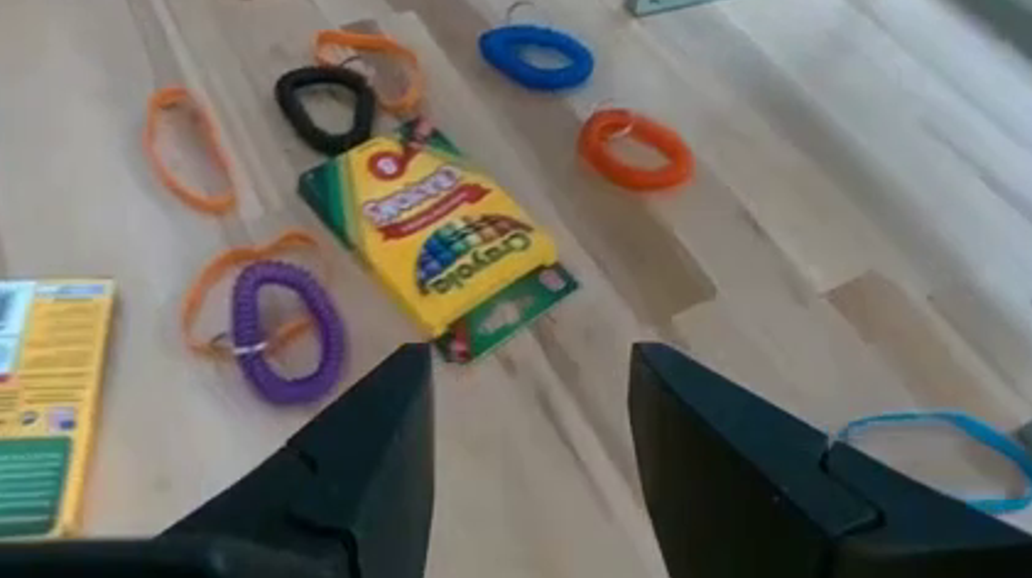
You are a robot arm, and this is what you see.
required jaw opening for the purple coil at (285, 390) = 0.042 metres.
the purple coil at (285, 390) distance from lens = 0.290 metres.
